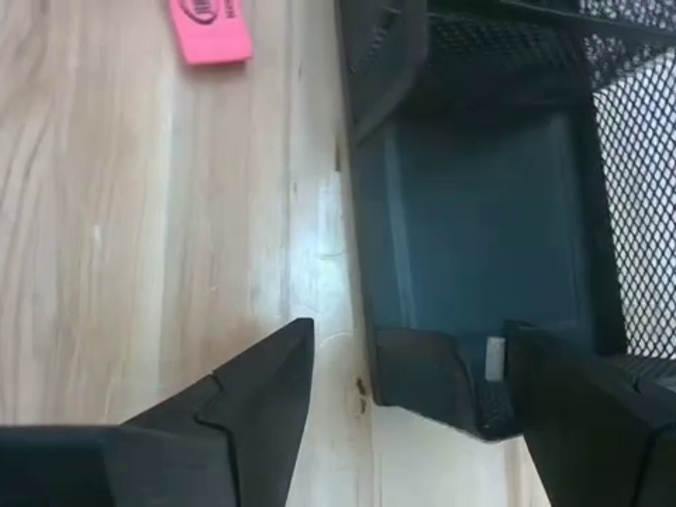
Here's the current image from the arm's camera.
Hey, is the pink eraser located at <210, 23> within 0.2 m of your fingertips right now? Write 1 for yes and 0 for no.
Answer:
1
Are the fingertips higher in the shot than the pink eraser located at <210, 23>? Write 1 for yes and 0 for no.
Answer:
0
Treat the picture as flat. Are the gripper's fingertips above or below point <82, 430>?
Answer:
above
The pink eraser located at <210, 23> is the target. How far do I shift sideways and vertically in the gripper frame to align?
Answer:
left: 0.057 m / up: 0.073 m
